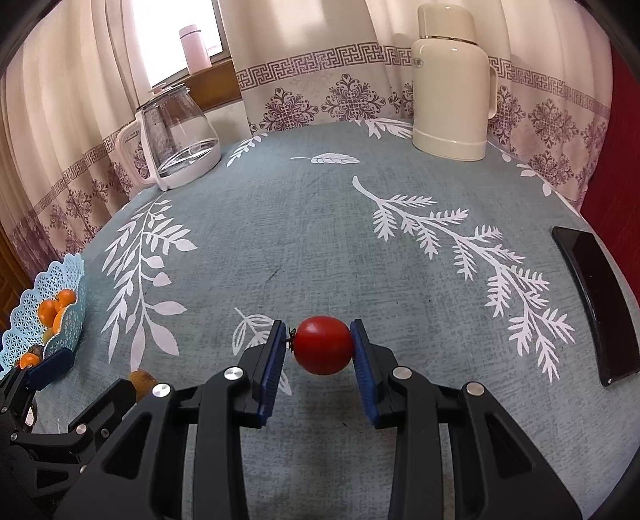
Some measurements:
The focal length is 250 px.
Quick check: how far is pixel (x=303, y=409) from the desk at pixel (x=320, y=248)? -> 12.7 cm.
Does the cream flask at pixel (x=449, y=87) lie farther from the camera than pixel (x=377, y=132)? Yes or no? -> No.
If I'm looking through this camera, how far away is the desk at pixel (x=320, y=248)? -> 20.4 cm.
Check whether the distance from the camera to pixel (x=259, y=156) is below 30 cm. Yes or no? -> No.
Check whether the distance from the camera to pixel (x=417, y=113) exceeds 50 cm. Yes or no? -> No.
